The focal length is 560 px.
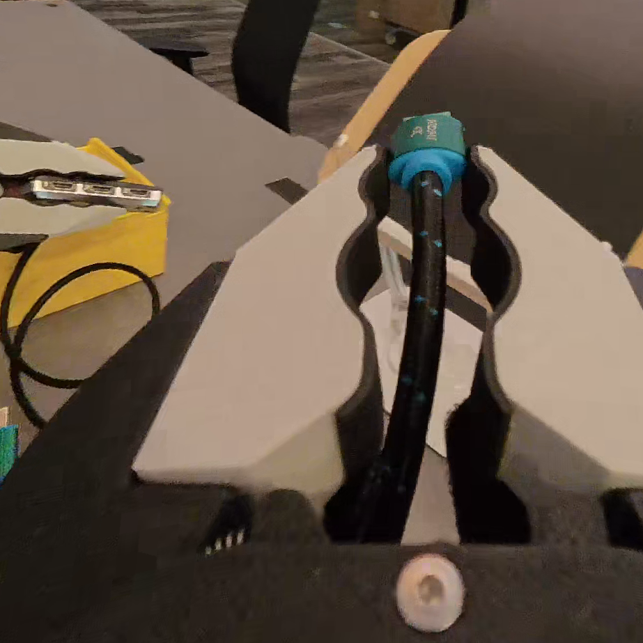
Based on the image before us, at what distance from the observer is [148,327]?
3.51 inches

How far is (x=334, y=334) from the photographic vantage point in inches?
3.29

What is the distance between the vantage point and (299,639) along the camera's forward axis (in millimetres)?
54

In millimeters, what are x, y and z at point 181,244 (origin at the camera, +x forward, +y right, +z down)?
(791, -178, -114)

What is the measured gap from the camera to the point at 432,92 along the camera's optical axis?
0.536 m

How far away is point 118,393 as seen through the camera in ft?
0.266

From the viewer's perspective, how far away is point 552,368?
0.242 feet

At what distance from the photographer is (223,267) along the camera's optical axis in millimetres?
97

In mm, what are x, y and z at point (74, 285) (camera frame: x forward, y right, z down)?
(671, -256, -51)

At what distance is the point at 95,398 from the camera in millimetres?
81

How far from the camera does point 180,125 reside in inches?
43.37

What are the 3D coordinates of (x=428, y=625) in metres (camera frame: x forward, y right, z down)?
(0.056, 0.010, 0.026)
